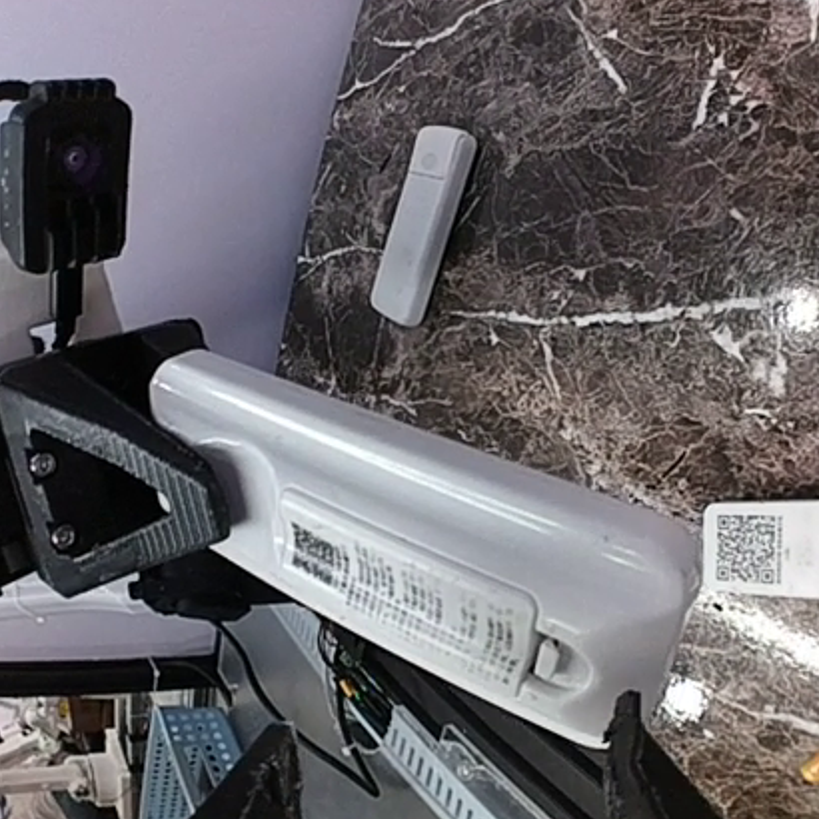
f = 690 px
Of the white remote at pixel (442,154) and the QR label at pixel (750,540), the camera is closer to the QR label.
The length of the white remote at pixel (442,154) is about 13 cm.
